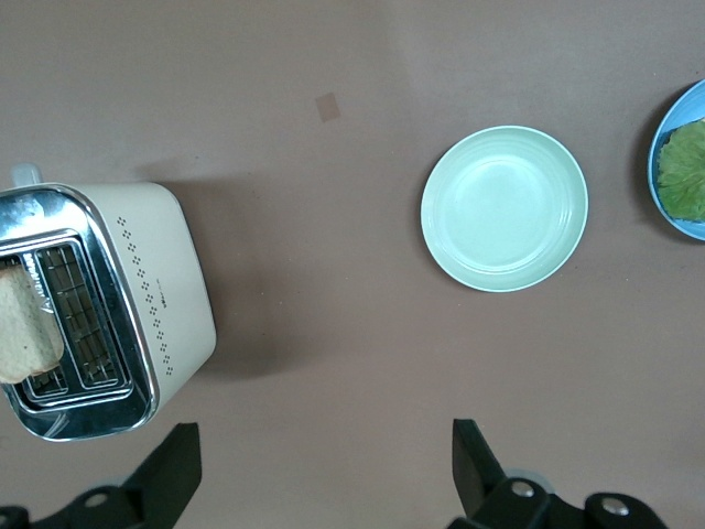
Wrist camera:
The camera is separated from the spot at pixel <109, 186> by 17.0 inches.
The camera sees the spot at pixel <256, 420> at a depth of 24.0 inches.
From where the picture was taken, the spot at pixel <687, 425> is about 22.8 inches away.
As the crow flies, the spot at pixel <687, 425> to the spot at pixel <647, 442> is 2.2 inches.
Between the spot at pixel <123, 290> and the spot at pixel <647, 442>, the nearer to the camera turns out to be the spot at pixel <123, 290>.
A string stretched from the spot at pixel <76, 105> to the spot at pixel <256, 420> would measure 18.8 inches.
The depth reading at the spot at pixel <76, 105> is 20.9 inches.
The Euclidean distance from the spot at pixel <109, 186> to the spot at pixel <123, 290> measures 4.6 inches.
